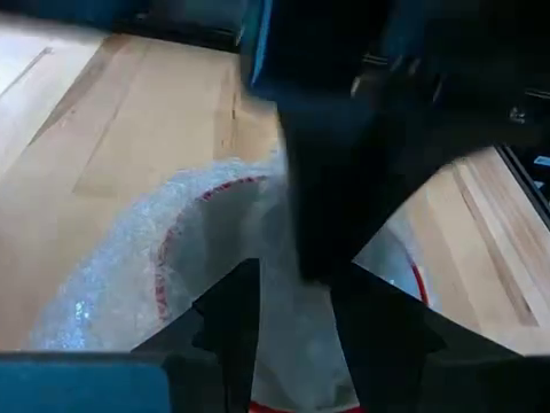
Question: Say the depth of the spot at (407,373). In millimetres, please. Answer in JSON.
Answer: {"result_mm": 63}

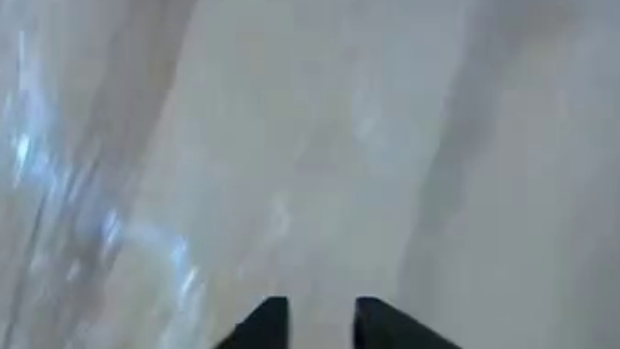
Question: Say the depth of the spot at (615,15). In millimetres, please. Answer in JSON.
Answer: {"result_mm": 224}

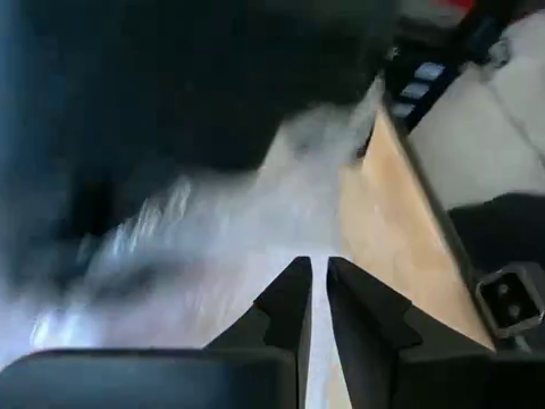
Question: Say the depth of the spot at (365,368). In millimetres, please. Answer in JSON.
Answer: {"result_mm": 71}

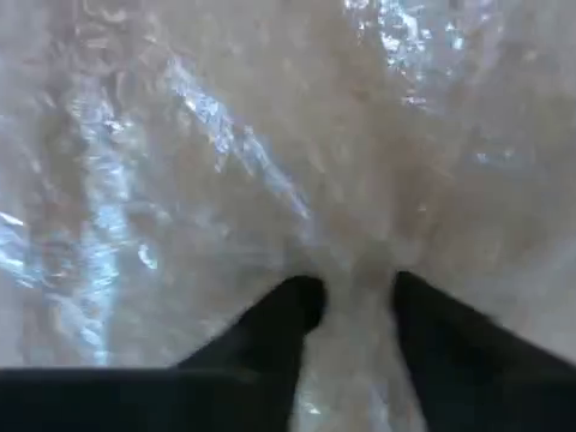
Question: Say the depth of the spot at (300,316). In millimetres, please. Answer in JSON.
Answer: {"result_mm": 90}

